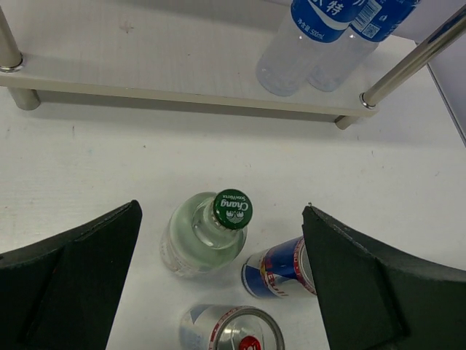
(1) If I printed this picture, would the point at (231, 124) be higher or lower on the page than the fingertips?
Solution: higher
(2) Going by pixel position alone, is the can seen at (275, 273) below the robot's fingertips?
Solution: yes
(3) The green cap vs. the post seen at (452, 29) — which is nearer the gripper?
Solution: the green cap
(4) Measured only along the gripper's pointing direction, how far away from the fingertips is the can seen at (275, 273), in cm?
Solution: 1.6 cm
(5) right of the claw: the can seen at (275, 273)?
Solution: yes
